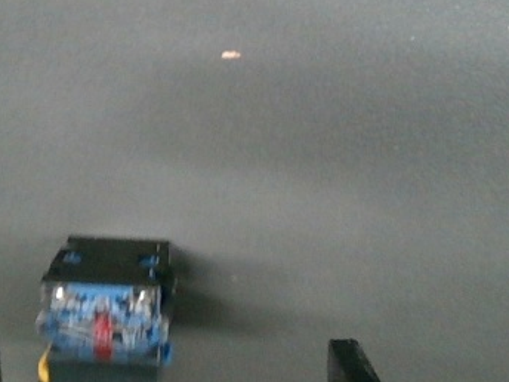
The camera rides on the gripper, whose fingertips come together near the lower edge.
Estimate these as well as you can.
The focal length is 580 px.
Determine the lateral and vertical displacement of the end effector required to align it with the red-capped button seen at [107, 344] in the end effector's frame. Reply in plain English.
Needs 0.7 inches left and 0.5 inches up to point at the red-capped button seen at [107, 344].
